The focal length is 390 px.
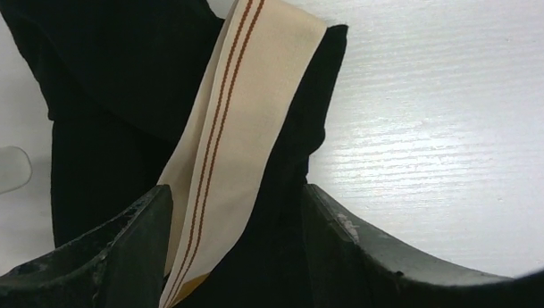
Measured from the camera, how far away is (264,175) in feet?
0.560

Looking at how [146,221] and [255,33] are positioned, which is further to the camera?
[255,33]

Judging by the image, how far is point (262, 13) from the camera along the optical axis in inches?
5.48

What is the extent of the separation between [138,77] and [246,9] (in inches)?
2.10

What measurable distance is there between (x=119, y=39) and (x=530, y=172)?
0.619ft

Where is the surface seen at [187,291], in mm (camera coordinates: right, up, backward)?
(-39, -62, -174)

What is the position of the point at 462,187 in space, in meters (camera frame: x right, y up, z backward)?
(0.086, -0.015, -0.183)

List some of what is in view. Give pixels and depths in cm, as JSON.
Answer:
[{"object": "beige waistband", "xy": [240, 107], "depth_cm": 14.8}]

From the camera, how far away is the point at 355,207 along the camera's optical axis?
18.6 cm

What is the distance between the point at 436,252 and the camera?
0.190m

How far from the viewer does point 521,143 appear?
179 mm

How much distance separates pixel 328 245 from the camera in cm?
10.3

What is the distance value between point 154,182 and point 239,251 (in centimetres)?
5.3

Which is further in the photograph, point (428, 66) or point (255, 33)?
point (428, 66)

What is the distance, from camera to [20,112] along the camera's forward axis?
178 mm

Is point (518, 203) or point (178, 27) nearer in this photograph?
point (178, 27)

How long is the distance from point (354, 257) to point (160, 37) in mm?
117

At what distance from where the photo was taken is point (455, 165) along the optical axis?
18.1cm
